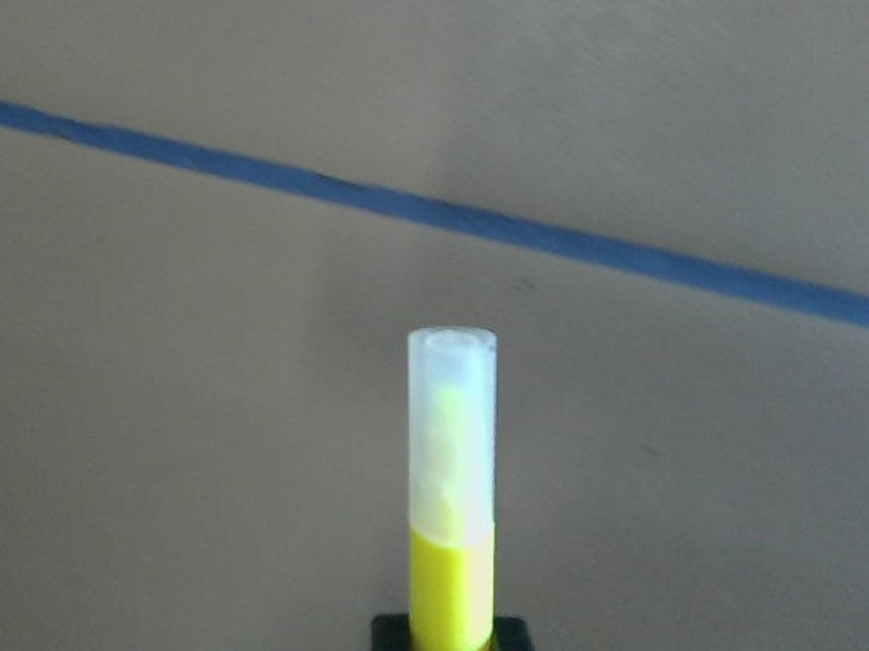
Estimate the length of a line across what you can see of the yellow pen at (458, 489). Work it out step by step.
True span ≈ 1.5 cm
Opposite edges: (409, 489), (494, 489)
Apparent span = 494 − 409 = 85 px
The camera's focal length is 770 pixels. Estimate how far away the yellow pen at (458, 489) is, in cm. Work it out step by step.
Depth = focal length × true span / apparent span = 770 × 1.5 / 85 = 13.6 cm
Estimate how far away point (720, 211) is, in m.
0.26
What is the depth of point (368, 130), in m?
0.28
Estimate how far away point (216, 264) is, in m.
0.28
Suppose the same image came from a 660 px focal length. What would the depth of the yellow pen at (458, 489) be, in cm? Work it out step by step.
Depth = focal length × true span / apparent span = 660 × 1.5 / 85 = 11.6 cm
